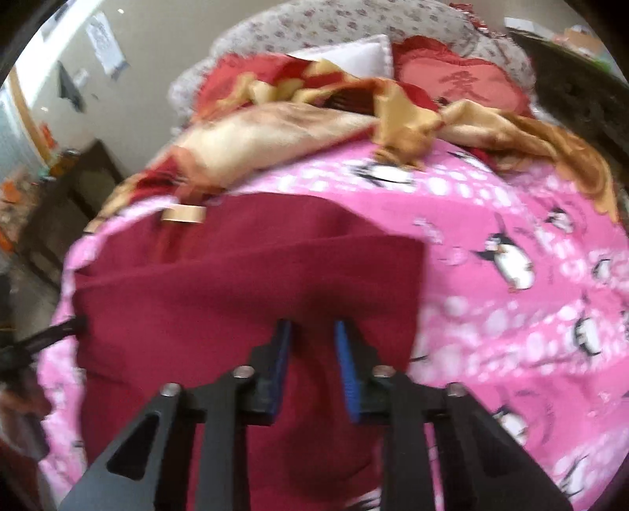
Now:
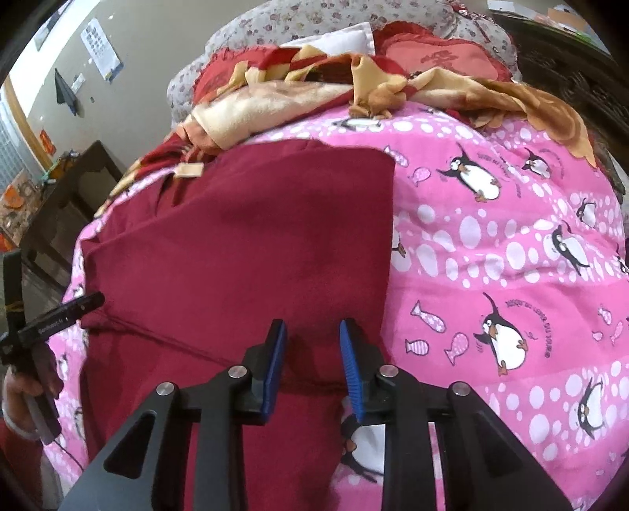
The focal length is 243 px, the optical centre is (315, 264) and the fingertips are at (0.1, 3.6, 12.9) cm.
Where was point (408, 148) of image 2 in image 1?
[444, 219]
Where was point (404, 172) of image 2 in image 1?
[439, 252]
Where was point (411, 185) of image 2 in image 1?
[444, 271]
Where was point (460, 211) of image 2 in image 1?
[491, 303]
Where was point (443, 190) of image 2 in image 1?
[477, 278]
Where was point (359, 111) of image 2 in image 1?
[385, 155]
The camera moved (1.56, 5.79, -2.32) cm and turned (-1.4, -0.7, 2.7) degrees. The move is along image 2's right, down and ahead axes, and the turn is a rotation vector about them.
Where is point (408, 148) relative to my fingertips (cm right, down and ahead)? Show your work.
Same point in image 1: (444, 219)
Lens distortion: too large to triangulate
Depth ~ 17.9 cm
Right of the camera ~ 7.9 cm
Down from the camera ~ -9.9 cm
Offset = (right, down, depth) - fingertips = (7.9, -9.9, 17.9) - (0.1, 3.6, 12.9) = (7.8, -13.5, 5.0) cm
Between the fingers? no
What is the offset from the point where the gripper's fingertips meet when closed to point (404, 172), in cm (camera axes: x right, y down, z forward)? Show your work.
Same point in image 1: (439, 252)
Lens distortion: too large to triangulate
Depth ~ 17.5 cm
Right of the camera ~ 7.2 cm
Down from the camera ~ -7.3 cm
Offset = (right, down, depth) - fingertips = (7.2, -7.3, 17.5) - (0.1, 3.6, 12.9) = (7.1, -10.9, 4.6) cm
Between the fingers? no
